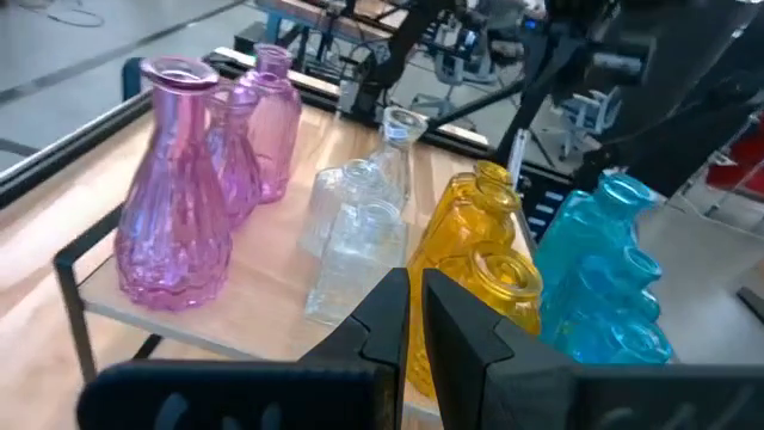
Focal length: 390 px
(1) How far does the TCP still need to travel forward to reach the level of the yellow vase near (479, 202)? Measure in centimeters.
Solution: 16.3 cm.
(2) Tell me the along-axis distance from the gripper's tips to the pink vase near (173, 231). Measure in centimeters.
Solution: 10.8 cm.
(3) Looking at this frame, should the TCP go left to align with the yellow vase near (479, 202)?
Solution: No.
(4) Does the direction the gripper faces take it within 5 cm of the pink vase near (173, 231)?
Solution: No.
